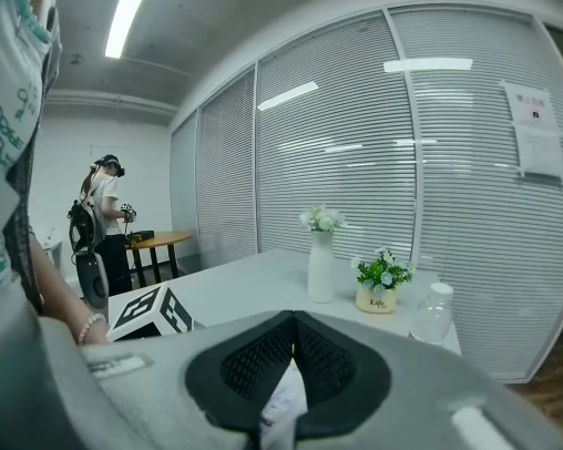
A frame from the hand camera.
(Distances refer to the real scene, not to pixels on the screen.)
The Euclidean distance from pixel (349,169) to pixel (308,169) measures 27.0 centimeters.
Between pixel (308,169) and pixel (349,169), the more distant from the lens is pixel (308,169).
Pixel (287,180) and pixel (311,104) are 54.5 centimeters apart.
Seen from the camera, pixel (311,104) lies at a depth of 96.8 centimeters.
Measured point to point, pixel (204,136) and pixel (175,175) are 105.7 centimeters apart.
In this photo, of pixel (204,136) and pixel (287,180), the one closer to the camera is pixel (287,180).
